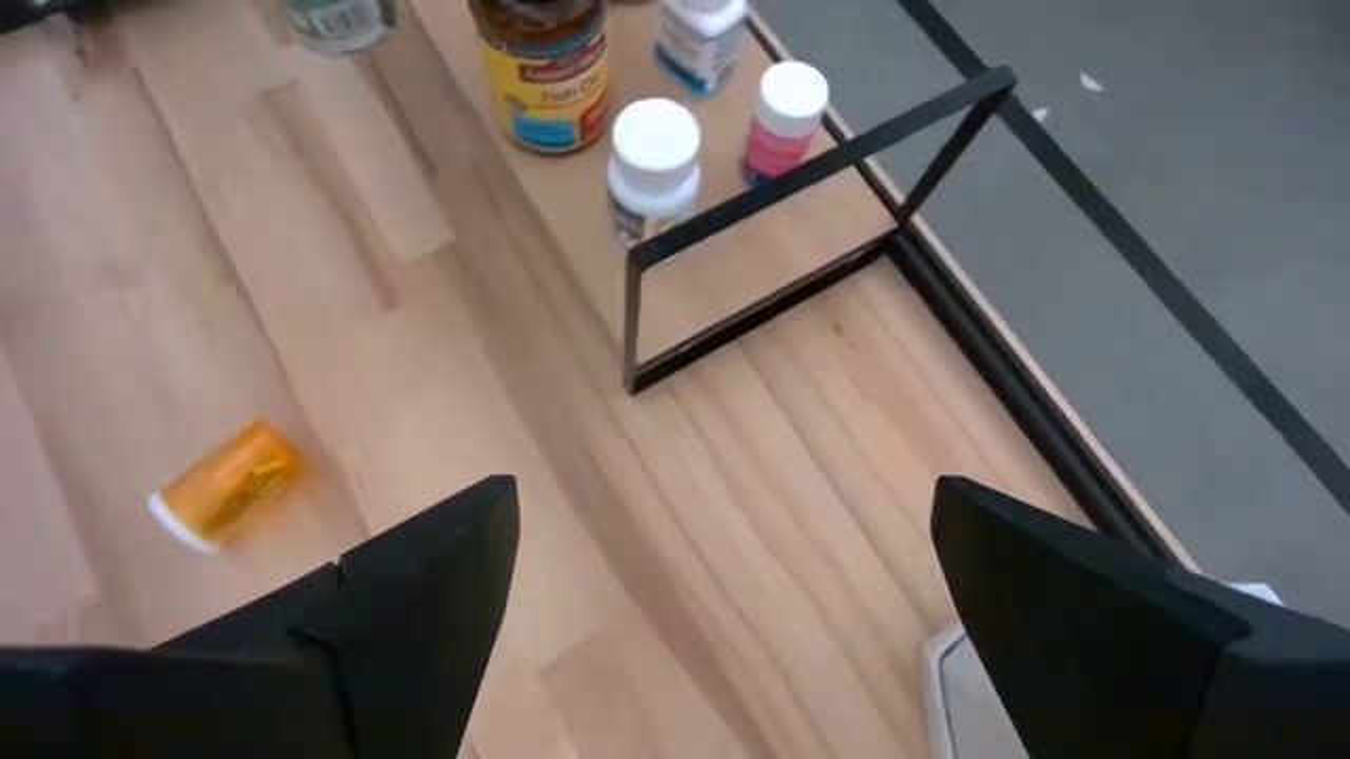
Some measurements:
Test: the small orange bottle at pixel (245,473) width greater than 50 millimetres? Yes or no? no
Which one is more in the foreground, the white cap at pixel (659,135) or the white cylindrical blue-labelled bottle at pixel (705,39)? the white cap
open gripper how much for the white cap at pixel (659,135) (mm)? ~42 millimetres
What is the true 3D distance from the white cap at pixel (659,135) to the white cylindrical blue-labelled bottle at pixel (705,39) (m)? ~0.118 metres
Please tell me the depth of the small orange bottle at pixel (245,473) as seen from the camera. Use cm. ~37.9 centimetres
